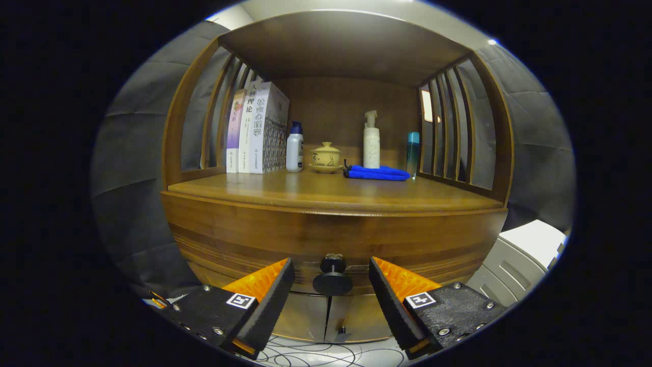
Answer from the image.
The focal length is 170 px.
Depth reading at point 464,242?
167mm

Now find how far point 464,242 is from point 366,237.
156mm

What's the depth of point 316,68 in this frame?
376mm

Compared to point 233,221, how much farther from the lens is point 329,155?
217mm

